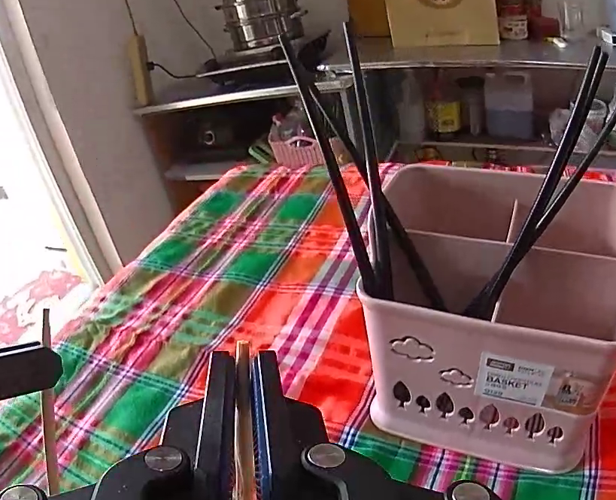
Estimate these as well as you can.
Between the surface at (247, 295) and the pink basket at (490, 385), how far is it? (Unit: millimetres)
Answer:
Estimated: 260 mm.
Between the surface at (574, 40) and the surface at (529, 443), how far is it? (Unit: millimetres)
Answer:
Estimated: 1312 mm.
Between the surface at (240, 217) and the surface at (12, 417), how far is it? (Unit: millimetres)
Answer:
Estimated: 348 mm.
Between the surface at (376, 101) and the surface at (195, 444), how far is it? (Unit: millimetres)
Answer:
Estimated: 1292 mm.
